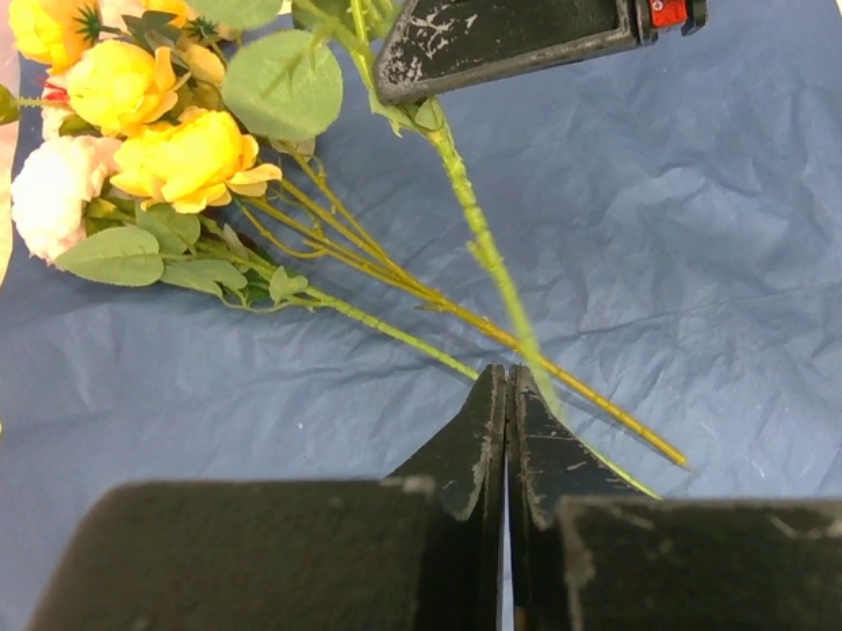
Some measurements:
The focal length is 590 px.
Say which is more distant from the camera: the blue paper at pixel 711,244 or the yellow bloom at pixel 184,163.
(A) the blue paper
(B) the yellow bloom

(A)

